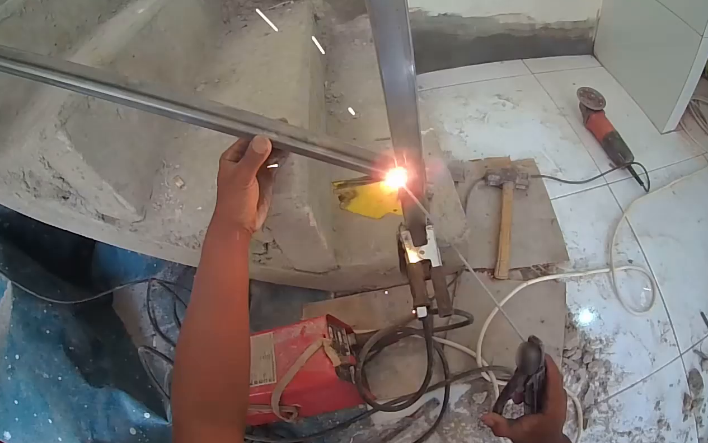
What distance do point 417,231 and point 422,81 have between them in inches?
28.52

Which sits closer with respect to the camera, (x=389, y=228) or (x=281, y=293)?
(x=389, y=228)

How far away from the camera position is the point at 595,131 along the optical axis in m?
0.796

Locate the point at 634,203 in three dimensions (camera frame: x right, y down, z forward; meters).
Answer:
(0.733, -0.022, 0.680)

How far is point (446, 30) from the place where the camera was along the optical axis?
3.164 ft

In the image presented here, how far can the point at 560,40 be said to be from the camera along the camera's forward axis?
3.227 feet

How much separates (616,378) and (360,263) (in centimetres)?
60.6

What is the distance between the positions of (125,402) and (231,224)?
53.4 cm

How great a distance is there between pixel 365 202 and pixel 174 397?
0.346m

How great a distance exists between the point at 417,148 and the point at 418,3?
77.6cm

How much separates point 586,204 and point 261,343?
793 millimetres

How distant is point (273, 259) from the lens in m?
0.588

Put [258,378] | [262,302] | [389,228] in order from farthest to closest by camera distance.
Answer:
1. [262,302]
2. [389,228]
3. [258,378]

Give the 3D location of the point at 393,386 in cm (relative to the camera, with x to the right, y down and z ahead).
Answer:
(7.5, 32.7, 62.0)

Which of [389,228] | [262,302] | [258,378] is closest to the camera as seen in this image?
[258,378]

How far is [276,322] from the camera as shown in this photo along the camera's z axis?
0.733 meters

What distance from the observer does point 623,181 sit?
0.720m

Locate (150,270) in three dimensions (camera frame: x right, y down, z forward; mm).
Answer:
(-592, 158, 875)

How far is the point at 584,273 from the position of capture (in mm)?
643

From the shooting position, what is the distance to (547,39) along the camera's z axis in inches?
38.85

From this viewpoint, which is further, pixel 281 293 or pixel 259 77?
pixel 281 293

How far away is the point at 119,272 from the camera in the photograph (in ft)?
2.807

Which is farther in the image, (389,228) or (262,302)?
(262,302)
